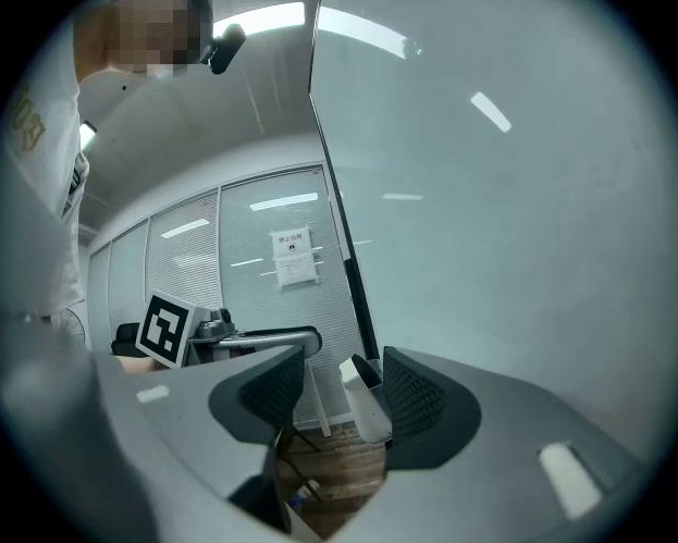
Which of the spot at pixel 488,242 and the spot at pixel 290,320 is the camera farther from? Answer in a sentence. Checking the spot at pixel 488,242 against the spot at pixel 290,320, the farther from the camera turns out to be the spot at pixel 290,320.
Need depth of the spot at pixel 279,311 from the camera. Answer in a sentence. The camera's distance to the spot at pixel 279,311 comes out to 1.22m.
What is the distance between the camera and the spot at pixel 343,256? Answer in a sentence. Seen from the camera, the spot at pixel 343,256 lies at a depth of 1.32m.
